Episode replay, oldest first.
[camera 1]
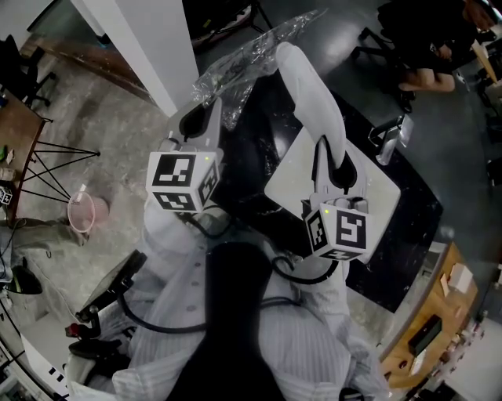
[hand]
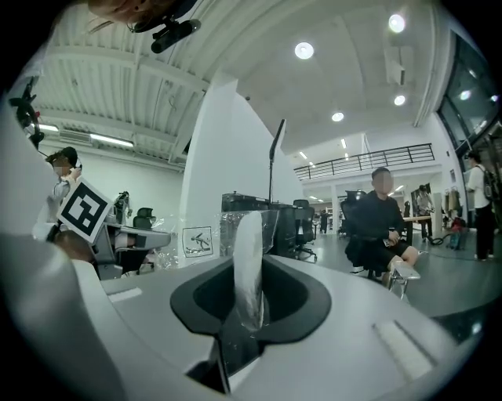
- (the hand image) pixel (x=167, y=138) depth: 2.26 meters
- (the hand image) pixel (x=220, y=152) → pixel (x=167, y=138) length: 2.52 meters
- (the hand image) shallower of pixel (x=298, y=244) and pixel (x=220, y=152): pixel (x=220, y=152)
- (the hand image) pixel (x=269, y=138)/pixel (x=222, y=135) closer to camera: pixel (x=222, y=135)
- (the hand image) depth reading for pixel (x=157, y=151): 2.87 meters
